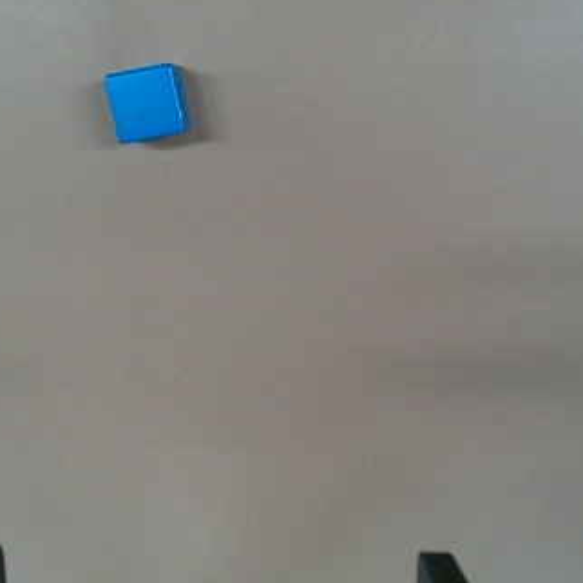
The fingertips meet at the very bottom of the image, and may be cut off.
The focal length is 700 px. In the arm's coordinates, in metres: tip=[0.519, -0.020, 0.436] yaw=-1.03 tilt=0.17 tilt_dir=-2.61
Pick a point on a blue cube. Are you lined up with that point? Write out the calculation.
Blue cube: pixel (145, 96)
Where the gripper would land: (246, 234)
Offset right in the image ≈ -0.069 m
Offset up in the image ≈ 0.110 m
Image right, in the arm's axes = (cos(yaw), sin(yaw)) = (cos(-1.03), sin(-1.03)) = (0.515, -0.857)
Image up, in the arm's axes = (-sin(yaw), cos(yaw)) = (0.857, 0.515)
Move = offset right * image right + offset up * image up = -0.069 * (0.515, -0.857) + 0.110 * (0.857, 0.515) = (0.059, 0.116) m
Target = tip + move = (0.519, -0.020) + (0.059, 0.116) = (0.578, 0.096) m
Length of the move = sqrt(0.059^2 + 0.116^2) = 0.130 m
Lined up (within 0.02 m)? 0.130 >= 0.02, so no
